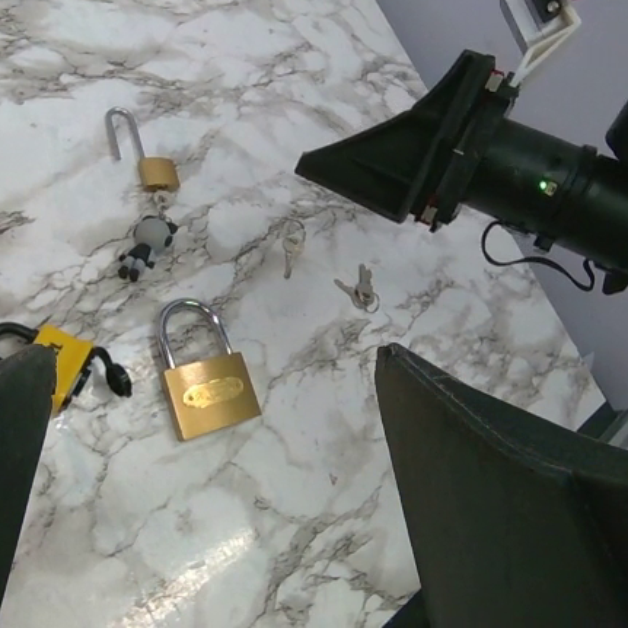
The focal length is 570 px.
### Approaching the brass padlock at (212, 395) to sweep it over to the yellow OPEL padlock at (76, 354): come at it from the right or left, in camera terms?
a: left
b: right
b

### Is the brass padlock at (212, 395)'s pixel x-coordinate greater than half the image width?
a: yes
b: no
b

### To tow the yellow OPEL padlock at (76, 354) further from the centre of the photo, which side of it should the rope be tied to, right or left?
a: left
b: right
a

